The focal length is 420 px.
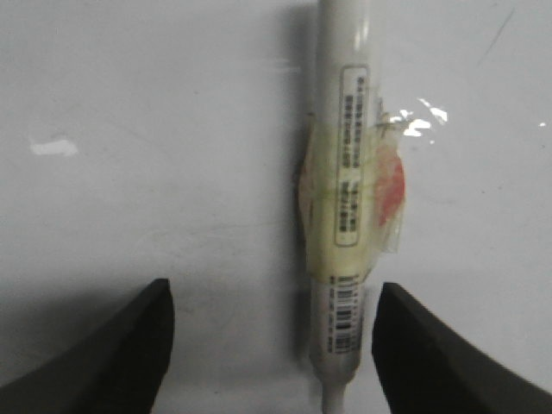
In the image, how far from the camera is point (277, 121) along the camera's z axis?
0.403 feet

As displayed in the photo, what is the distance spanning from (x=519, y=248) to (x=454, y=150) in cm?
3.9

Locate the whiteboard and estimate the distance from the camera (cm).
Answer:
(129, 129), 12.1 cm

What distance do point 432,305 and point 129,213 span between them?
9.9 cm

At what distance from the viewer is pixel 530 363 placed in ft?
0.475

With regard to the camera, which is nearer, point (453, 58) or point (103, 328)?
point (103, 328)

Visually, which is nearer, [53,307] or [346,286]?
[346,286]

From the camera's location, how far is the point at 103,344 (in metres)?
0.078

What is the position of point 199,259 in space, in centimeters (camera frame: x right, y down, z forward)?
(-2.4, 2.1, 13.1)

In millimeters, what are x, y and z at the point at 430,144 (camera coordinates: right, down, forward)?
(46, -13, 127)

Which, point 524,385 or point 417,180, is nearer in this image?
point 524,385

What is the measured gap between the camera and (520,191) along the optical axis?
0.430 feet

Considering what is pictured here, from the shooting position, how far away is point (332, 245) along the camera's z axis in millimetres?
105

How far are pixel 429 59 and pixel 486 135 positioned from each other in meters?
0.029

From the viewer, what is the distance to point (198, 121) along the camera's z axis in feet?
0.399

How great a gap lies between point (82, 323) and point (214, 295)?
42 mm

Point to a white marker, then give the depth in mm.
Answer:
(345, 172), 100 mm

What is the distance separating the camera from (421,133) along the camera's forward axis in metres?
0.126

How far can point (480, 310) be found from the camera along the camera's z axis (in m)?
0.140
